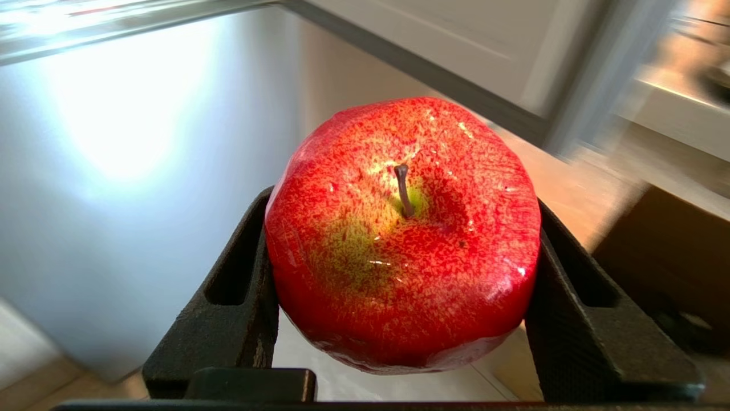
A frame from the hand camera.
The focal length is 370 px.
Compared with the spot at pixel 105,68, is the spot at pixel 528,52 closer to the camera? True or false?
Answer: true
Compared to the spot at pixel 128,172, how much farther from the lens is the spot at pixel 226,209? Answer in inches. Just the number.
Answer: 7.5
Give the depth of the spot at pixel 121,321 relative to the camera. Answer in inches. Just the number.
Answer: 32.5
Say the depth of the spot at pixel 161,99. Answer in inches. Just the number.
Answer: 23.7
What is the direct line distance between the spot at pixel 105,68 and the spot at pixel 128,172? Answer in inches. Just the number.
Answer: 7.1
